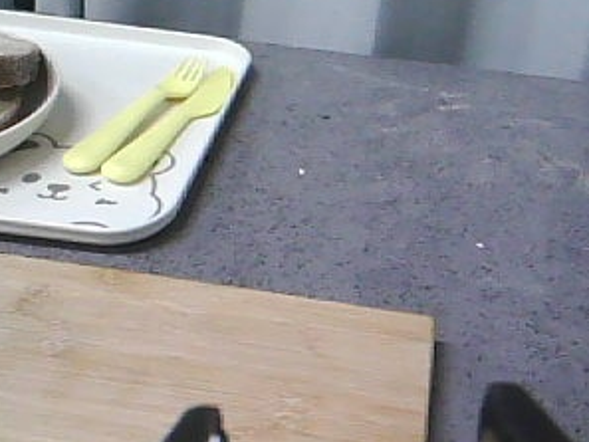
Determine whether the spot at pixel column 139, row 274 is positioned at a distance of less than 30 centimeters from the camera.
no
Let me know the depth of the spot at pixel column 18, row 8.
~78.2 centimeters
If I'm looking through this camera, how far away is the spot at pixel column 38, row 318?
~41.6 centimeters
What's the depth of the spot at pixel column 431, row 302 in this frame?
~46.7 centimeters
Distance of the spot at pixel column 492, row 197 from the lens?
~55.8 centimeters
